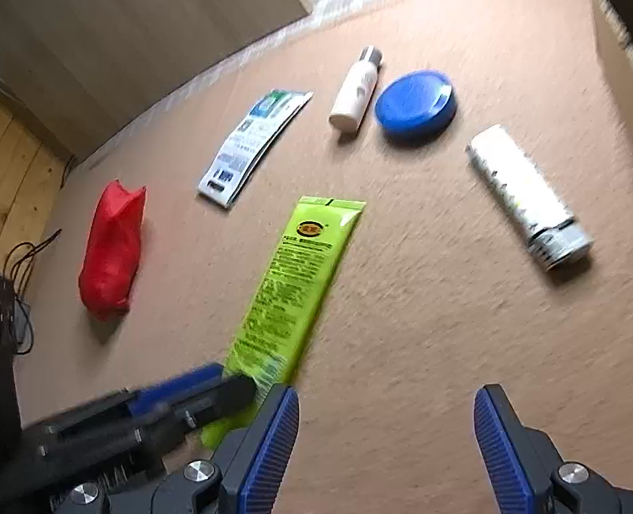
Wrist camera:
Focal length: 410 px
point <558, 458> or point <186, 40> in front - point <558, 458>
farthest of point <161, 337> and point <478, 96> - point <161, 337>
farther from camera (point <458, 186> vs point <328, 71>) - point <328, 71>
